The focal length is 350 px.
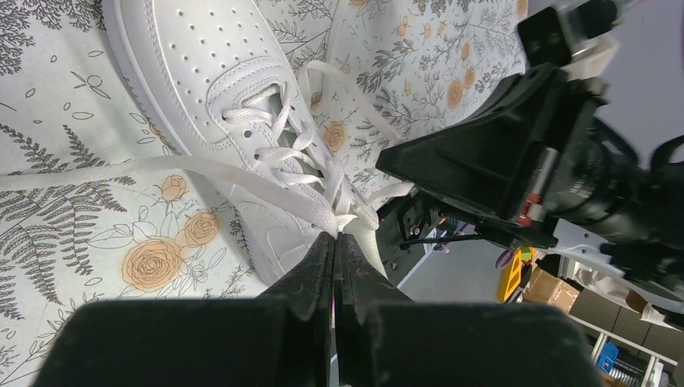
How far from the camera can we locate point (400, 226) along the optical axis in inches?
17.78

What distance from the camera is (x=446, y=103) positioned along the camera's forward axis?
1.514 ft

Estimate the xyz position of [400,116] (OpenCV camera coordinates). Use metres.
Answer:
(0.065, -0.093, 0.399)

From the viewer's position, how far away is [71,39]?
185mm

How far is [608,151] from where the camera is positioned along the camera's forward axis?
228mm

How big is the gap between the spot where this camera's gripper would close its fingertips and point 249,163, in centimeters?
7.7

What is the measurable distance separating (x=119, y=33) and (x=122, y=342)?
7.56 inches

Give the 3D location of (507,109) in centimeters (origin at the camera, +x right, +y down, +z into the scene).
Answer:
(10.1, -5.4, 21.2)

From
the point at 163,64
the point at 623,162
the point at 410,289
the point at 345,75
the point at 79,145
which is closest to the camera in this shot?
the point at 163,64

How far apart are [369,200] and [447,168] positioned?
16.4cm

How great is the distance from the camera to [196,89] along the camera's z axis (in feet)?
0.581

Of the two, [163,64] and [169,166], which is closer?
[163,64]

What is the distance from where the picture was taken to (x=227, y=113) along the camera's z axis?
0.589 ft

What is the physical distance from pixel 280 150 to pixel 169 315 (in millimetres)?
165

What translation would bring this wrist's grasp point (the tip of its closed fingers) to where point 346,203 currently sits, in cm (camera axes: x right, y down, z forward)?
(0.4, -1.5, 5.5)

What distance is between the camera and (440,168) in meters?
0.217

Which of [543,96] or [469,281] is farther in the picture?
[469,281]

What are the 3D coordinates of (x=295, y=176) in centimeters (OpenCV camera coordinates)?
(-2.7, -1.1, 19.6)

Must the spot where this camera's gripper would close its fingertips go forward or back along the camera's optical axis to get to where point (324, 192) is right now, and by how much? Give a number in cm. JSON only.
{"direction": "forward", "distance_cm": 5.4}

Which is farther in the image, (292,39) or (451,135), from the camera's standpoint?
(292,39)

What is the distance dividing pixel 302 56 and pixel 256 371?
29.2 centimetres

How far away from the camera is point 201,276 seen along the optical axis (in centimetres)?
27.7

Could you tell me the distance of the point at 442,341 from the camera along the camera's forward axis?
0.030 m

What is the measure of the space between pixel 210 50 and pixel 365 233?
0.129m

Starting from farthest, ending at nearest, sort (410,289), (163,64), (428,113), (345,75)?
(410,289)
(428,113)
(345,75)
(163,64)

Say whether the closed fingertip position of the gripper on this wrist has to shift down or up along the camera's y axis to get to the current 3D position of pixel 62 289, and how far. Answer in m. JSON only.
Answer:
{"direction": "down", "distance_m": 0.039}

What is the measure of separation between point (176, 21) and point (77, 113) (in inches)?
3.32
